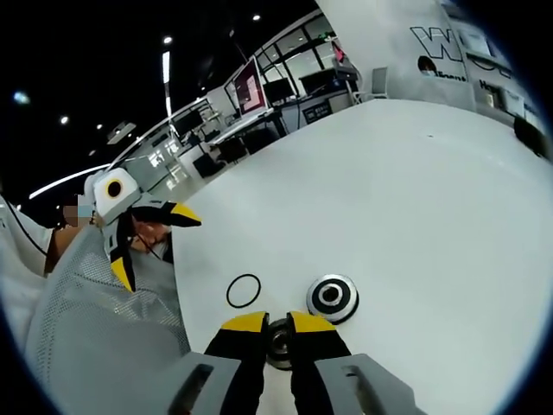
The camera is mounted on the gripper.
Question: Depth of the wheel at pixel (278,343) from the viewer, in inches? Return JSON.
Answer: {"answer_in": 4.6}

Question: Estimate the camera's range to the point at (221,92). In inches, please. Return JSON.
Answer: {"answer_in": 146.1}

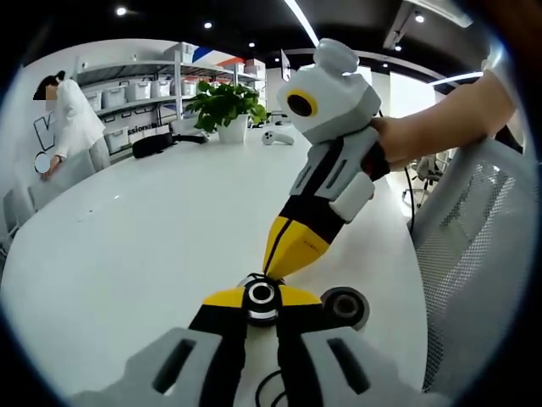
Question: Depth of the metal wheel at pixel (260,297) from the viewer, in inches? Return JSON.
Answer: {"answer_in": 4.6}

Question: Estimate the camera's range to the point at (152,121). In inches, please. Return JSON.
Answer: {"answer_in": 84.5}

